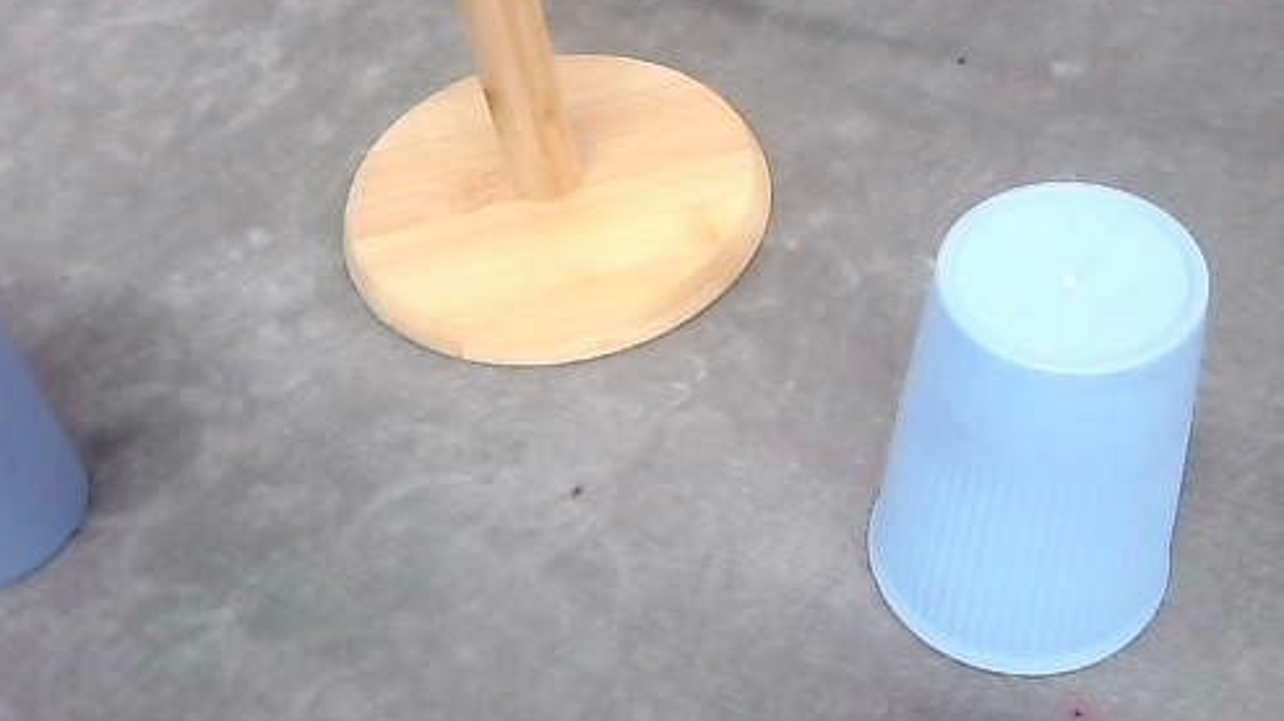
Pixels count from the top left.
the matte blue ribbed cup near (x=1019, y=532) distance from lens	27.3 centimeters.
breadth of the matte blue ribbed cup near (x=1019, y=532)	6.5 centimeters.
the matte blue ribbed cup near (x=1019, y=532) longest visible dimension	12.4 centimeters.
